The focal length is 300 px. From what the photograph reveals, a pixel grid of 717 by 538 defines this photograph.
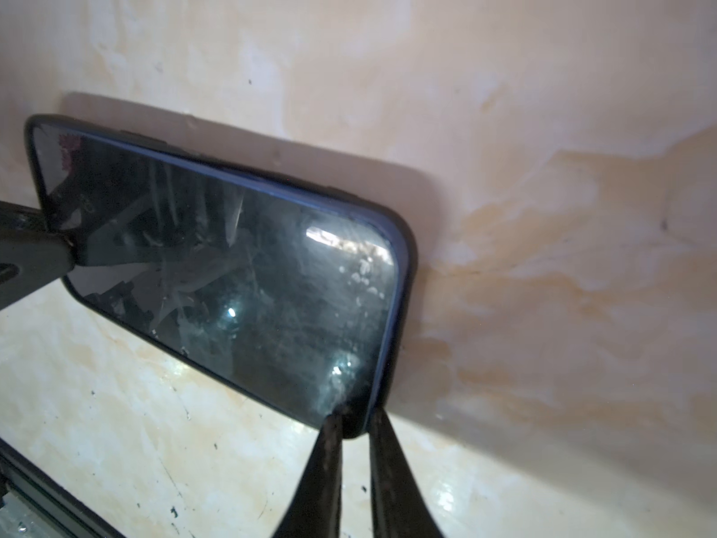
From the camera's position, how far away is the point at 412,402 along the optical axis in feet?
0.327

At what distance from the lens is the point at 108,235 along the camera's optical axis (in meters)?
0.110

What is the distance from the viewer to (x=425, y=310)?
3.47 inches

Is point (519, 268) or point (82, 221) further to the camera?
point (82, 221)

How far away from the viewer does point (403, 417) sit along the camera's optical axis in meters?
0.103

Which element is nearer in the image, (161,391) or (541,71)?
(541,71)

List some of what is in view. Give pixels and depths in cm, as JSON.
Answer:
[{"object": "case", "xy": [406, 279], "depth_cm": 7.9}]

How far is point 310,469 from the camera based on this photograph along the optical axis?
0.071m

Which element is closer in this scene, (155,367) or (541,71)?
(541,71)

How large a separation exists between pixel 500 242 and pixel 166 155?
9.9 centimetres

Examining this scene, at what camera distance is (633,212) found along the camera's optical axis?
0.214 feet

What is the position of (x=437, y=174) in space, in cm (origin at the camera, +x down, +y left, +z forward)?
(-2.3, -2.0, 7.6)

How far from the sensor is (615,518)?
88mm

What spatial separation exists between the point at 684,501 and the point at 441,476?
0.061 m

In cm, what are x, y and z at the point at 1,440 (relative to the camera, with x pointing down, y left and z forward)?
(13.3, 29.6, 25.1)

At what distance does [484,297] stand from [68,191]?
0.149m

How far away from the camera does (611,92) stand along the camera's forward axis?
0.060 meters

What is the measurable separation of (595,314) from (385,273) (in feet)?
0.168
